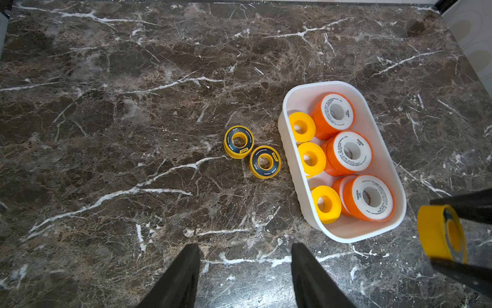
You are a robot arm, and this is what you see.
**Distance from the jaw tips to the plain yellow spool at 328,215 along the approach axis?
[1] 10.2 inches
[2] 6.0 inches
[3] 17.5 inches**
[2] 6.0 inches

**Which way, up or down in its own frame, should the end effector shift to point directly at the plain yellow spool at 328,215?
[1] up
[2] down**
[2] down

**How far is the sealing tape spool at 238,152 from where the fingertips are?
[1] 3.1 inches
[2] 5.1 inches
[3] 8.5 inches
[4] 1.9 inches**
[3] 8.5 inches

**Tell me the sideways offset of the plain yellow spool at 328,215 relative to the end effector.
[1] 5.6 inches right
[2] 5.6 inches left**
[1] 5.6 inches right

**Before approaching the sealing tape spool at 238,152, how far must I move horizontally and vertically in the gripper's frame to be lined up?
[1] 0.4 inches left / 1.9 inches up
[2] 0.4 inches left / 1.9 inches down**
[2] 0.4 inches left / 1.9 inches down

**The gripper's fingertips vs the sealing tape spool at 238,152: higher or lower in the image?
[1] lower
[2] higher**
[1] lower

